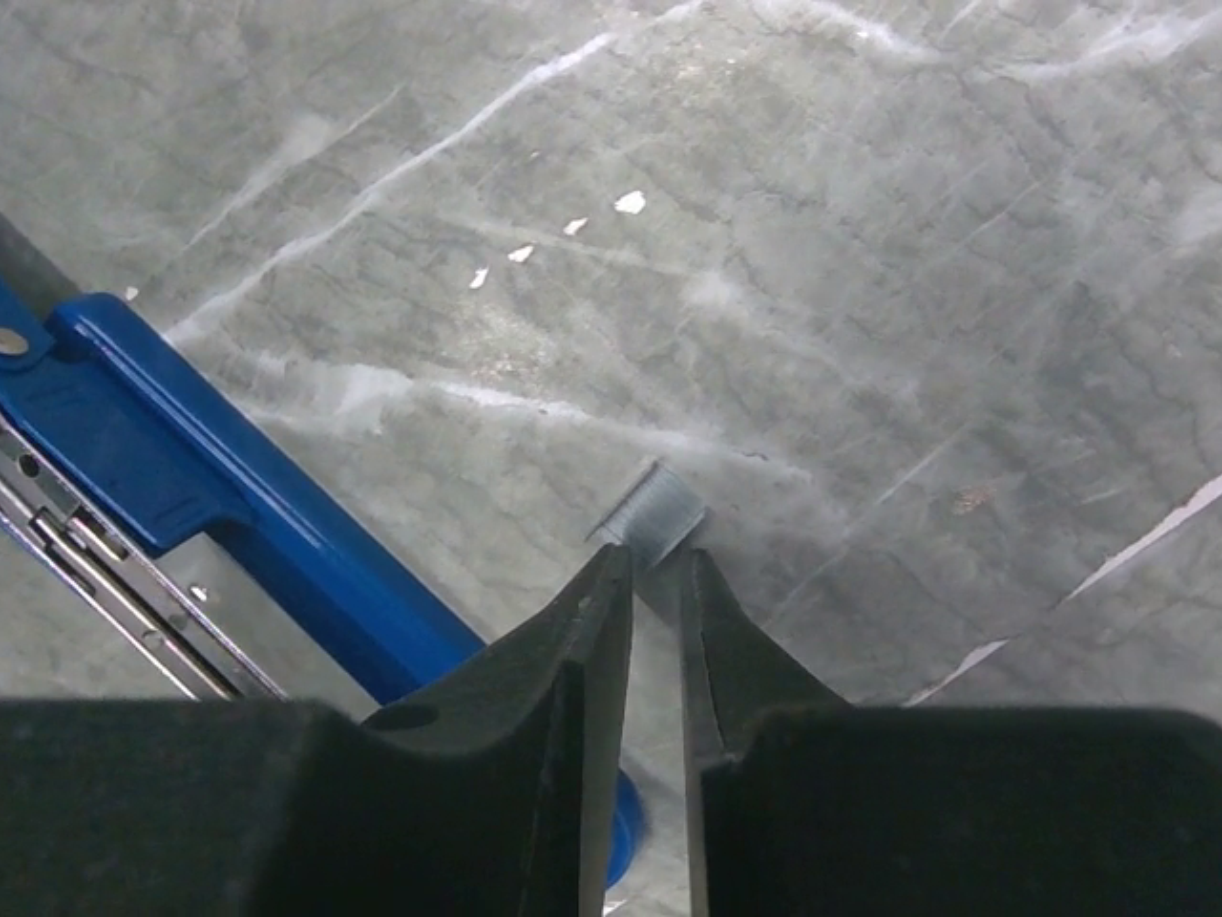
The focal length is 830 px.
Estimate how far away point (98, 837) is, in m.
0.030
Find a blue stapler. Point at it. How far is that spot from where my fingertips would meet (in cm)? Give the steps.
Where the fingertips would meet: pixel (651, 558), depth: about 14.9 cm
Blue stapler: pixel (69, 421), depth: about 13.5 cm
Forward = object depth - fingertip depth = 13.5 - 14.9 = -1.4 cm
Right of the fingertips: about -9.5 cm
Down from the fingertips: about -2.4 cm
Straight-line distance = sqrt(forward^2 + right^2 + down^2) = sqrt((-1.4)^2 + (-9.5)^2 + (-2.4)^2) = 9.9 cm
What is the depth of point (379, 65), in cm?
13.3
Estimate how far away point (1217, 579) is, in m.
0.141
